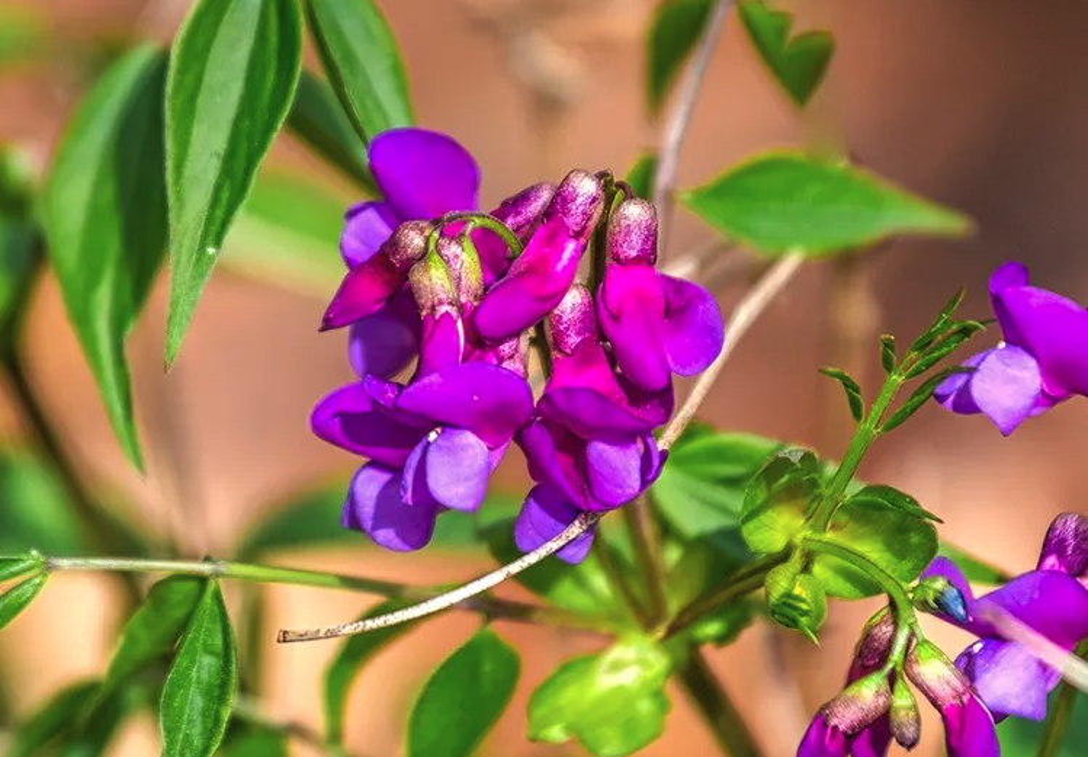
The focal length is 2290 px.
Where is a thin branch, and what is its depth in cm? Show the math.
Pixel: (731, 340)
Endpoints: (661, 448), (792, 254)
Apparent span = √((792 − 661)² + (448 − 254)²) = 234 px
Real span ≈ 2.0 cm
Distance = focal length × real span / apparent span = 2290 × 2.0 / 234 = 19.6 cm
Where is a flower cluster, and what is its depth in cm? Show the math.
Pixel: (488, 342)
Endpoints: (453, 141), (532, 548)
Apparent span = √((532 − 453)² + (548 − 141)²) = 415 px
Real span ≈ 2.8 cm
Distance = focal length × real span / apparent span = 2290 × 2.8 / 415 = 15.5 cm
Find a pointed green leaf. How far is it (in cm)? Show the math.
Pixel: (109, 221)
Endpoints: (121, 58), (130, 459)
Apparent span = √((130 − 121)² + (459 − 58)²) = 401 px
Real span ≈ 3.4 cm
Distance = focal length × real span / apparent span = 2290 × 3.4 / 401 = 19.4 cm
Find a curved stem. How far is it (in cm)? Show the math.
Pixel: (320, 583)
Endpoints: (45, 561), (599, 626)
Apparent span = √((599 − 45)² + (626 − 561)²) = 558 px
Real span ≈ 4.1 cm
Distance = focal length × real span / apparent span = 2290 × 4.1 / 558 = 16.8 cm
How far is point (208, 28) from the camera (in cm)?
17.5
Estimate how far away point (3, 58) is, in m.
0.267
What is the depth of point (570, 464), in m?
0.156
